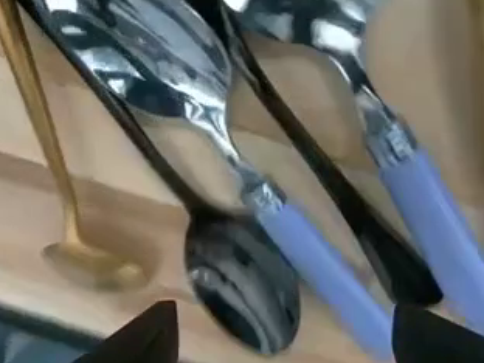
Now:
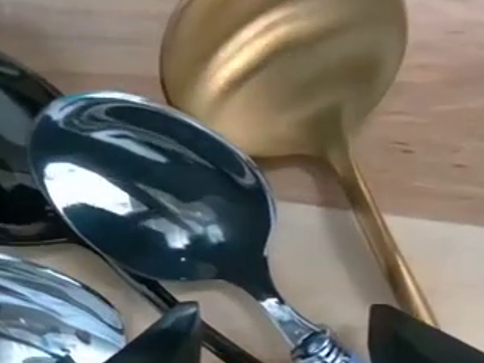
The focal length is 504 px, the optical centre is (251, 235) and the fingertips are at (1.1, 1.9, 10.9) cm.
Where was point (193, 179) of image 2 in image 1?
out of view
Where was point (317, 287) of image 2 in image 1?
[407, 70]
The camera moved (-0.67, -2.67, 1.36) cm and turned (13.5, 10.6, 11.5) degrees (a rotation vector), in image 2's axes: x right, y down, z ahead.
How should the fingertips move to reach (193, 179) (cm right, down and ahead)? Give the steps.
In image 1: out of view, so can't triangulate
Estimated depth ≈ 9.0 cm
Right of the camera = (x - centre x) × depth / focal length = (193 - 251) × 9.0 / 504 = -1.0 cm
Down from the camera = (y - centre y) × depth / focal length = (179 - 235) × 9.0 / 504 = -1.0 cm
Offset = (right, down, depth) - fingertips = (-1.0, -1.0, 9.0) - (1.1, 1.9, 10.9) = (-2.1, -2.9, -1.9) cm
Would closing now pinch that exact spot? no
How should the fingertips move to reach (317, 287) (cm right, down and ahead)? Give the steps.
In image 1: (407, 70)
Lens distortion: small
Without the rotation = (407, 70) rotated by (-13.5, -10.6, -11.5) degrees = (283, 181)
Shift in y = 181 - 287 = -106 px
Pixels from centre = 181 - 235 = -54 px
Depth = (focal length × move down - pixels from centre × move ahead) / shift = (504 × (-2.67) - (-54) × 1.36) / (-106) = (-1345.68 - (-73.44)) / (-106) = -1272.24 / (-106) = 12.0 cm
Right of the camera = (x - centre x) × depth / focal length = (317 - 251) × 12.0 / 504 = 1.6 cm
Down from the camera = (y - centre y) × depth / focal length = (287 - 235) × 12.0 / 504 = 1.2 cm
Offset = (right, down, depth) - fingertips = (1.6, 1.2, 12.0) - (1.1, 1.9, 10.9) = (0.5, -0.7, 1.1) cm
Would closing now pinch that exact spot? maybe
